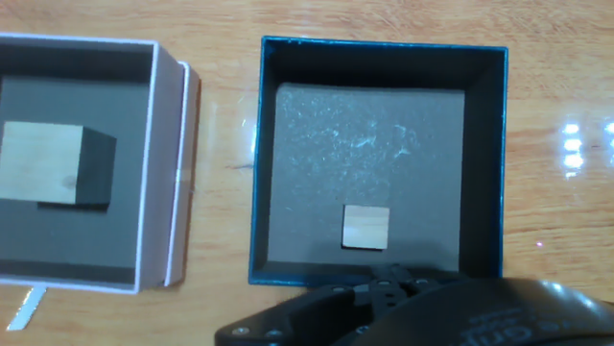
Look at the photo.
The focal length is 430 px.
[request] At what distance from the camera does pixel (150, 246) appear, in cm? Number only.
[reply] 25.8
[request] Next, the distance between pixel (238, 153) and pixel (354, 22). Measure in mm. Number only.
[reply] 135
